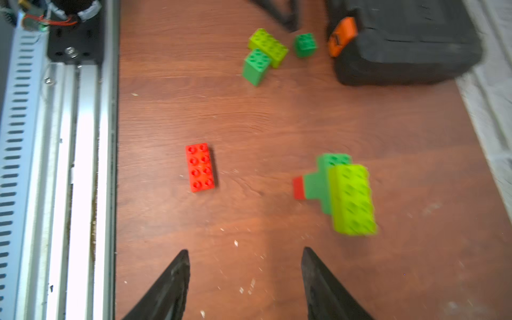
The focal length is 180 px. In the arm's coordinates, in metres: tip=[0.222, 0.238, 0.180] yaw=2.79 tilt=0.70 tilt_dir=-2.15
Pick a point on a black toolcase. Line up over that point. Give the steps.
Black toolcase: pixel (401, 41)
Going straight down, the gripper lands at: (225, 220)
Error right in the picture ≈ 0.276 m
Error up in the picture ≈ 0.267 m
Picture right, in the arm's axes = (cos(yaw), sin(yaw)) = (cos(2.79), sin(2.79)) = (-0.939, 0.344)
Picture up, in the arm's axes = (-sin(yaw), cos(yaw)) = (-0.344, -0.939)
Move = error right × picture right + error up × picture up = 0.276 × (-0.939, 0.344) + 0.267 × (-0.344, -0.939) = (-0.351, -0.156) m
Goal = tip + move = (0.222, 0.238) + (-0.351, -0.156) = (-0.129, 0.082) m
Distance to move = √((-0.351)² + (-0.156)²) = 0.384 m
Lined up before the move (within 0.02 m)? 0.384 ≥ 0.02, so no
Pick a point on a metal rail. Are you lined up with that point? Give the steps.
Metal rail: pixel (55, 166)
Going straight down, the gripper lands at: (225, 220)
Error right in the picture ≈ -0.228 m
Error up in the picture ≈ 0.066 m
Picture right, in the arm's axes = (cos(yaw), sin(yaw)) = (cos(2.79), sin(2.79)) = (-0.939, 0.344)
Picture up, in the arm's axes = (-sin(yaw), cos(yaw)) = (-0.344, -0.939)
Move = error right × picture right + error up × picture up = -0.228 × (-0.939, 0.344) + 0.066 × (-0.344, -0.939) = (0.191, -0.140) m
Goal = tip + move = (0.222, 0.238) + (0.191, -0.140) = (0.413, 0.098) m
Distance to move = √(0.191² + (-0.140)²) = 0.237 m
Lined up (within 0.02 m)? 0.237 ≥ 0.02, so no
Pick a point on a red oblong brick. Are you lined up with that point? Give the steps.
Red oblong brick: pixel (200, 166)
Going straight down, the gripper lands at: (225, 220)
Error right in the picture ≈ -0.038 m
Error up in the picture ≈ 0.070 m
Picture right, in the arm's axes = (cos(yaw), sin(yaw)) = (cos(2.79), sin(2.79)) = (-0.939, 0.344)
Picture up, in the arm's axes = (-sin(yaw), cos(yaw)) = (-0.344, -0.939)
Move = error right × picture right + error up × picture up = -0.038 × (-0.939, 0.344) + 0.070 × (-0.344, -0.939) = (0.012, -0.079) m
Goal = tip + move = (0.222, 0.238) + (0.012, -0.079) = (0.234, 0.159) m
Distance to move = √(0.012² + (-0.079)²) = 0.080 m
Lined up (within 0.02 m)? 0.080 ≥ 0.02, so no
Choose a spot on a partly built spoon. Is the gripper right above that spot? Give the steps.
Partly built spoon: pixel (340, 191)
Going straight down, the gripper lands at: (225, 220)
Error right in the picture ≈ 0.107 m
Error up in the picture ≈ 0.036 m
Picture right, in the arm's axes = (cos(yaw), sin(yaw)) = (cos(2.79), sin(2.79)) = (-0.939, 0.344)
Picture up, in the arm's axes = (-sin(yaw), cos(yaw)) = (-0.344, -0.939)
Move = error right × picture right + error up × picture up = 0.107 × (-0.939, 0.344) + 0.036 × (-0.344, -0.939) = (-0.113, 0.003) m
Goal = tip + move = (0.222, 0.238) + (-0.113, 0.003) = (0.109, 0.241) m
Distance to move = √((-0.113)² + 0.003²) = 0.113 m
Lined up (within 0.02 m)? 0.113 ≥ 0.02, so no
